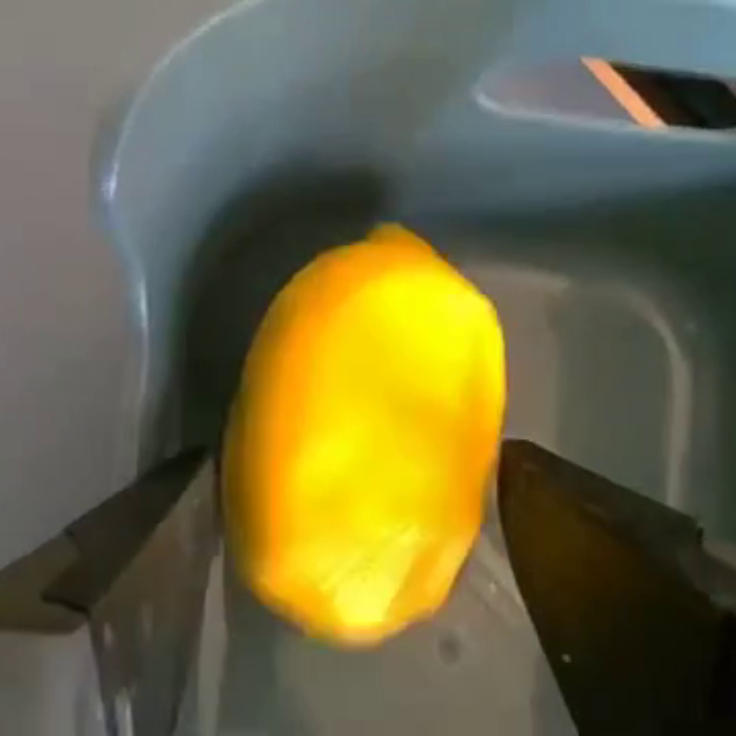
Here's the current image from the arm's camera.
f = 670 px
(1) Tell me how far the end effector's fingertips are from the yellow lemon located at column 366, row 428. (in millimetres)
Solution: approx. 11 mm
